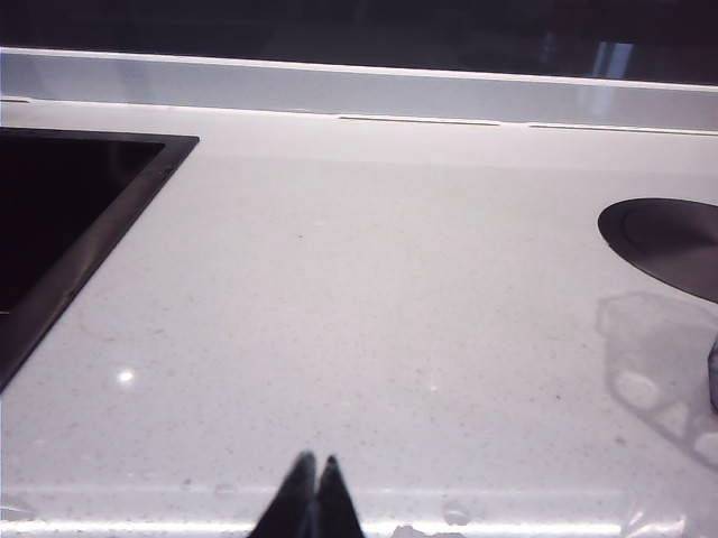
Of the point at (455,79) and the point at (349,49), the point at (455,79) is lower.
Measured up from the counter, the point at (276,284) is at 0.00 metres.
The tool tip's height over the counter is 0.09 metres.
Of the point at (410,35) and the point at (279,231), the point at (279,231) is lower.
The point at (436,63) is 0.06 metres above the counter.
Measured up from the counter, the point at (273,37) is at 0.08 metres.
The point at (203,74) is 0.04 metres above the counter.
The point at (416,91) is 0.03 metres above the counter.
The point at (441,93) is 0.03 metres above the counter.
